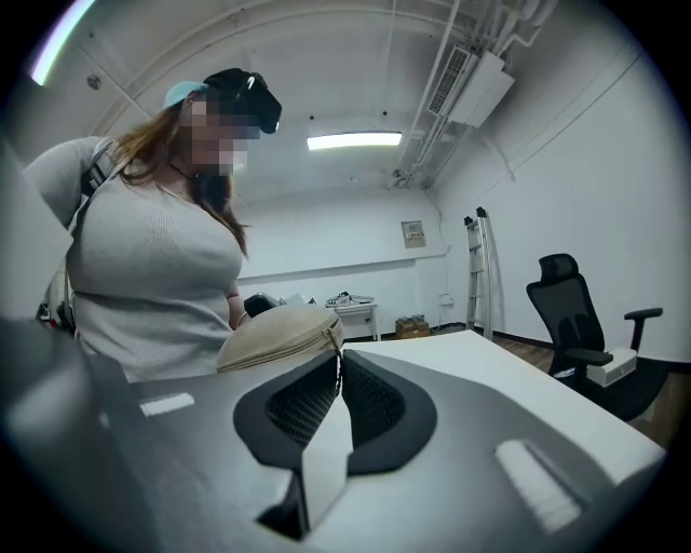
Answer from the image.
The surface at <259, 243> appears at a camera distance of 3.03 m.
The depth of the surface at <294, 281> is 2.94 m.
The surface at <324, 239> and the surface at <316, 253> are 0.30 m apart.
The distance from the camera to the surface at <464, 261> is 2.33 m.
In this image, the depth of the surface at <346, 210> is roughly 3.02 m.
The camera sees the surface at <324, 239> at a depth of 2.97 m.
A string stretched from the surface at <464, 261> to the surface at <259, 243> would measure 3.75 m.
